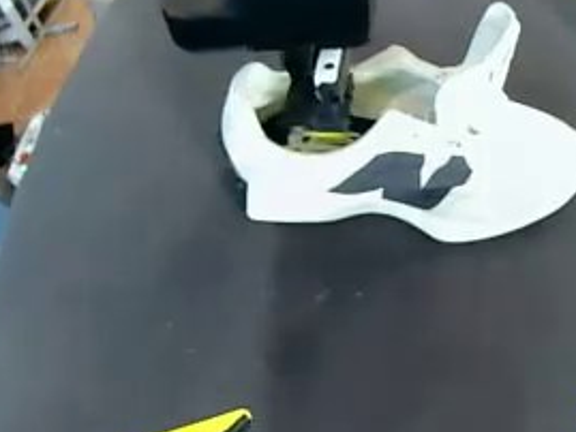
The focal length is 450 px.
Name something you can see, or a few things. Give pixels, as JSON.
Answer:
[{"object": "tongue", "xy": [491, 52]}]

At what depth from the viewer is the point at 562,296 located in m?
0.305

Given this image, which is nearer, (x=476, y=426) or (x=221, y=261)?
(x=476, y=426)

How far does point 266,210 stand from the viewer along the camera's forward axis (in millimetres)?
362

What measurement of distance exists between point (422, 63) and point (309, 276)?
0.586 ft

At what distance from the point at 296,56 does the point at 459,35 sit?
0.982ft

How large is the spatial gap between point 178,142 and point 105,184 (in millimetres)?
82

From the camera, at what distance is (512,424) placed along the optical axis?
27.2cm

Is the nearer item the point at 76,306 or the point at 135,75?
the point at 76,306

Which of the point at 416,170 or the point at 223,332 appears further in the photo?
the point at 223,332

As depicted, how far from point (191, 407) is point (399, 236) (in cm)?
21.1

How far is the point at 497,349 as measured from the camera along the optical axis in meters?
0.298

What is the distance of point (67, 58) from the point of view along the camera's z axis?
5.616 ft

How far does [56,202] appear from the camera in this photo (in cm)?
41.7

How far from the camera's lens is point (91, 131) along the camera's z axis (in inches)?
17.62

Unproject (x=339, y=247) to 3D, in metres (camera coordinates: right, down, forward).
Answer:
(0.040, 0.024, 0.352)

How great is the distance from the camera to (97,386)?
334 millimetres

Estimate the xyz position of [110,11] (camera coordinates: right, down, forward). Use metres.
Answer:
(-0.260, -0.274, 0.542)
